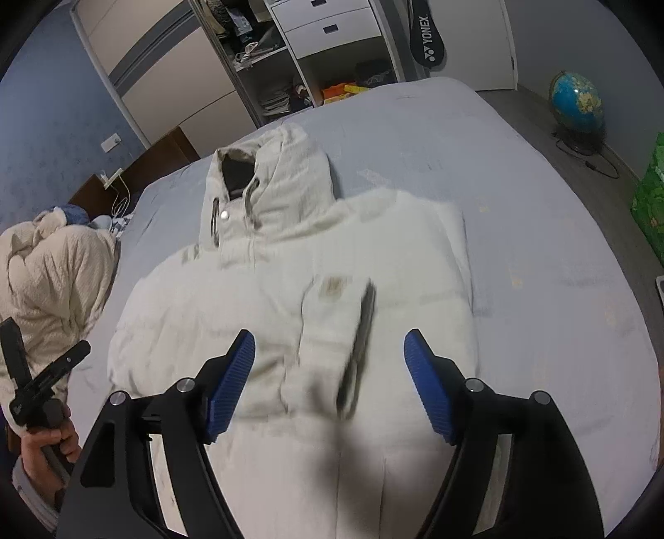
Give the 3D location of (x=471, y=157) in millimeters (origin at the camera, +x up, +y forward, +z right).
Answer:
(190, 353, 236)

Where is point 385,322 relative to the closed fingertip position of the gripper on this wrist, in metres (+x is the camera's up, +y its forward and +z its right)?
(-0.003, 0.062, 0.041)

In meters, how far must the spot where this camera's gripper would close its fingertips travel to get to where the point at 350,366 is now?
0.066

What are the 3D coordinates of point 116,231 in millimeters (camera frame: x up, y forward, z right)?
(196, 930, -1066)

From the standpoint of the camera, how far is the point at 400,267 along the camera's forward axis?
0.699ft

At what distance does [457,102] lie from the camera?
495 millimetres

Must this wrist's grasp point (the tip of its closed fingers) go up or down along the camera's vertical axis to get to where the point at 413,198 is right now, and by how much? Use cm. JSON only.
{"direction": "up", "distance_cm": 12.4}

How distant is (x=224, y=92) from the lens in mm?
1135

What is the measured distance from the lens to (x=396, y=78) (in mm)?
1035

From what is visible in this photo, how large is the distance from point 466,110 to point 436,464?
2.174 ft

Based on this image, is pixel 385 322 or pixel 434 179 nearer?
pixel 385 322

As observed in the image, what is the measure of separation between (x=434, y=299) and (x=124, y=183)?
1.687 m

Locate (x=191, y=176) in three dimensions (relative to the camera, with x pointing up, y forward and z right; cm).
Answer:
(37.6, 86.0, -55.7)

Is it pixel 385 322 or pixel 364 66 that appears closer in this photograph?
pixel 385 322

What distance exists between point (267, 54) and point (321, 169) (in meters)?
1.324

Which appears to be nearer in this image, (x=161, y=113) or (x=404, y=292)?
(x=404, y=292)

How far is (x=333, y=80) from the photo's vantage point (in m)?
1.438

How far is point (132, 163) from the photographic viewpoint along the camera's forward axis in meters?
1.011

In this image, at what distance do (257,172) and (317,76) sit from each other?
4.909 feet

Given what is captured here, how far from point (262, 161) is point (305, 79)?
1249 mm

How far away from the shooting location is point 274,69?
4.310 feet

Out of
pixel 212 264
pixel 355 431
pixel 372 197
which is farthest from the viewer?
pixel 212 264

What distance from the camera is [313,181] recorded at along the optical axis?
34.8 centimetres

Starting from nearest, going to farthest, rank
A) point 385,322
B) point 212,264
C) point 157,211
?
point 385,322 < point 212,264 < point 157,211

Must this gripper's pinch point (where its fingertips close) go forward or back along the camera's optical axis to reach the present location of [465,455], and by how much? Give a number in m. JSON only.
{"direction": "back", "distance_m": 0.084}

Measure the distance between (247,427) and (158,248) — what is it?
59.1 centimetres

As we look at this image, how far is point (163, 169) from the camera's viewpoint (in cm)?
104.7
